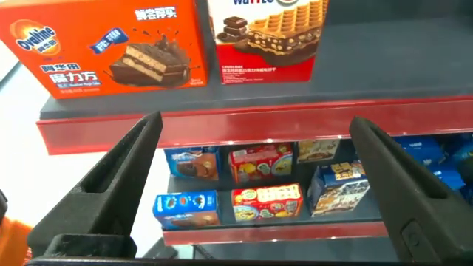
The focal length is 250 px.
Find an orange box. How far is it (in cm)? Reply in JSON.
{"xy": [99, 47], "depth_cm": 20.9}
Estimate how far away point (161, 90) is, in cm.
24.6
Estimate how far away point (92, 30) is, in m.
0.198
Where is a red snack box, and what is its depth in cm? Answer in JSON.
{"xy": [264, 202], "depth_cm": 50.6}
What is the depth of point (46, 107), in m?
0.243
